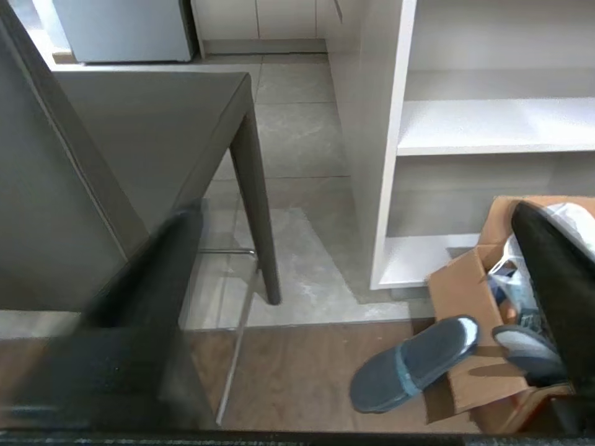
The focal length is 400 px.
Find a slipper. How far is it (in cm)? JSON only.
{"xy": [413, 366], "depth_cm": 68.8}
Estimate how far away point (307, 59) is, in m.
2.073
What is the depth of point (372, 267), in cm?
80.0
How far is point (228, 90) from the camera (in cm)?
52.5
